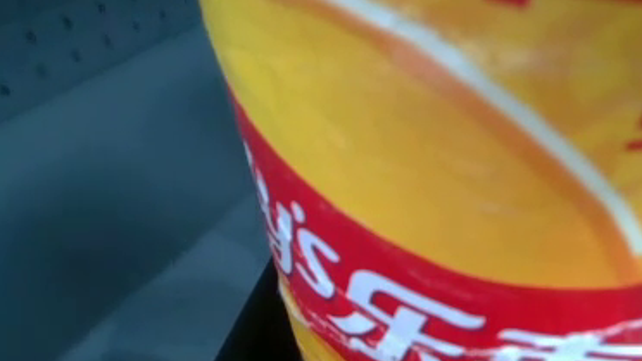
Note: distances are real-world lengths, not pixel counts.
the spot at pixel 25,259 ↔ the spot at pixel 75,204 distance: 41 mm
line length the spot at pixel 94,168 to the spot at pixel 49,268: 73 mm
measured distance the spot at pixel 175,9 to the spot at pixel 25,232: 211 mm
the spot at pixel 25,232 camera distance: 299 mm
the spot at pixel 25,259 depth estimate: 286 mm
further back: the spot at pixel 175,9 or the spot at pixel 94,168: the spot at pixel 175,9
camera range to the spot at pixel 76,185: 325 mm
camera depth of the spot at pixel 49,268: 282 mm
